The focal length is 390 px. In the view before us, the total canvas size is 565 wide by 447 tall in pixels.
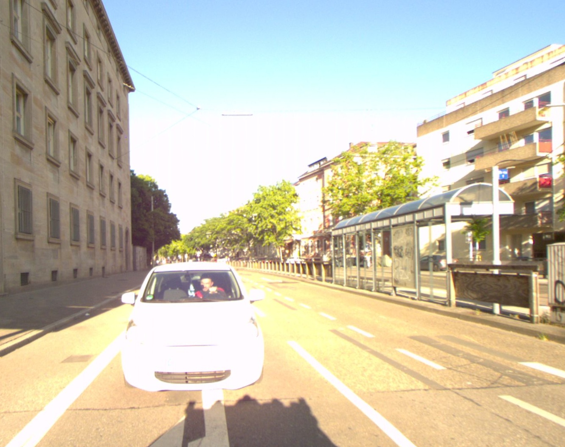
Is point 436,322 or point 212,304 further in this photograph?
point 436,322

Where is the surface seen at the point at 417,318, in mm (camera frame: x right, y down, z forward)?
(3087, 2335, 10104)

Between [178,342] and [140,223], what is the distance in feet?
158

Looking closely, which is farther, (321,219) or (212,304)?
(321,219)

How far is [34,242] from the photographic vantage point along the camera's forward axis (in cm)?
1511

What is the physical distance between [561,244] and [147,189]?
47.1m

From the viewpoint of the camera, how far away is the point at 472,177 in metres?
42.3

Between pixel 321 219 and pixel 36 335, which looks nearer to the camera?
pixel 36 335

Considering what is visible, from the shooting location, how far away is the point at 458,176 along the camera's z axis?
43.7 meters

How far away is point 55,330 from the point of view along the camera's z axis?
785cm

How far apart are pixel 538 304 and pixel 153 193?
55297 millimetres

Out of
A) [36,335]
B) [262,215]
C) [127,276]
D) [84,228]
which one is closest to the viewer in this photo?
[36,335]

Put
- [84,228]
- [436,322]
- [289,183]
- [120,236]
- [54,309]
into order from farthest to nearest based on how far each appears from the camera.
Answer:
[289,183], [120,236], [84,228], [54,309], [436,322]

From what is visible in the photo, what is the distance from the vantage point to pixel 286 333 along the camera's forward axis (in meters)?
8.27

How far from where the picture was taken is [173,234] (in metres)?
61.4

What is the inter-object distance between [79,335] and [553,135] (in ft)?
127

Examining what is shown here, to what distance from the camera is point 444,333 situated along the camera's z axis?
8.42 metres

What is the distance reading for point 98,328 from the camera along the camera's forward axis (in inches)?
343

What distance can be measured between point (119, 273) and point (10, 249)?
20.0 metres

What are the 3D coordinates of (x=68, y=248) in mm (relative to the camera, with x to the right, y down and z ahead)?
(-11981, 1298, 19509)

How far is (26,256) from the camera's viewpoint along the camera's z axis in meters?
14.3

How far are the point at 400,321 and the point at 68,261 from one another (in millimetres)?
17393

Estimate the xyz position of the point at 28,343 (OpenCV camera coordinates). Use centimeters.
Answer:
(-501, 235, 655)
